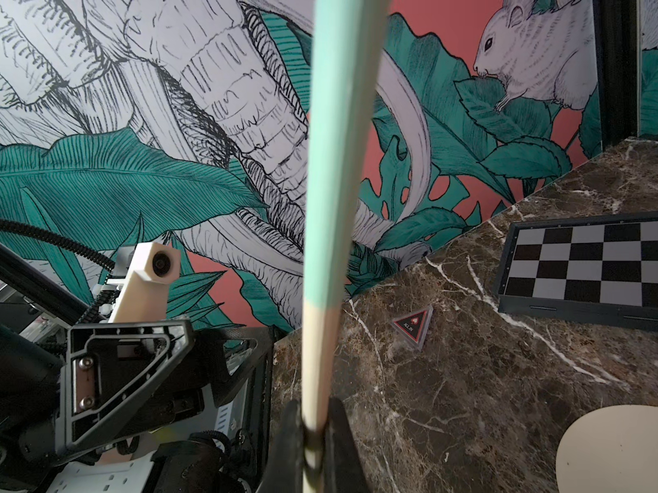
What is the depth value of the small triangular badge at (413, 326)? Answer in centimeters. Roughly 43.3 cm from the viewpoint.
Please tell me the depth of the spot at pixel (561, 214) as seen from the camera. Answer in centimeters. It's roughly 43.8 cm from the lens.
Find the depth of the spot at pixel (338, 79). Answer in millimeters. It's about 45 mm away.
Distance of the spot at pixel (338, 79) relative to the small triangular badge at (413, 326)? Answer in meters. Roughly 0.431 m.
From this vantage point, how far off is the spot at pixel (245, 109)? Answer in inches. The depth is 16.3 in.
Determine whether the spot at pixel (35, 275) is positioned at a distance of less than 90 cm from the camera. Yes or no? yes
